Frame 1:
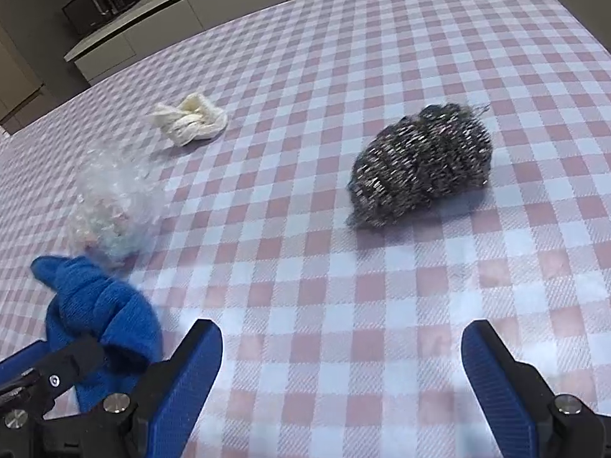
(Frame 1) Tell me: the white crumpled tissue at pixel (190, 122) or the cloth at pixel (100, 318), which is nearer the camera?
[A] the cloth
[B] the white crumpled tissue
A
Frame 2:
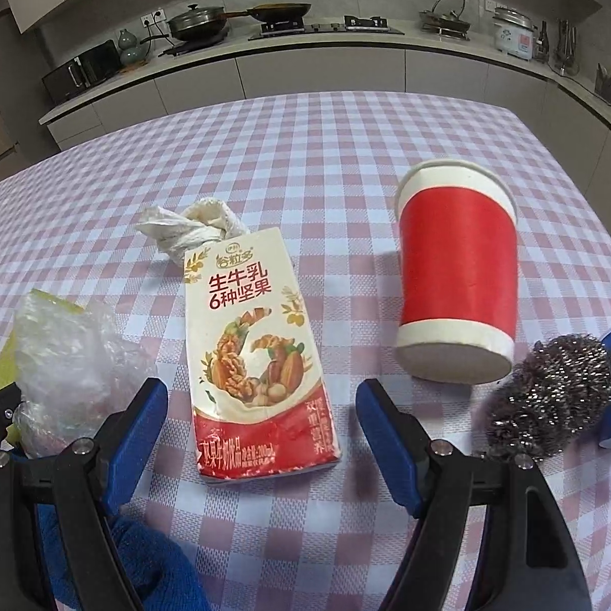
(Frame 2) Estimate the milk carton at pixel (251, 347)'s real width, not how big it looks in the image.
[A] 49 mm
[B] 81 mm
A
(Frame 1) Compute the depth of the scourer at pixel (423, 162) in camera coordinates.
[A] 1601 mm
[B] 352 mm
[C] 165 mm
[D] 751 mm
C
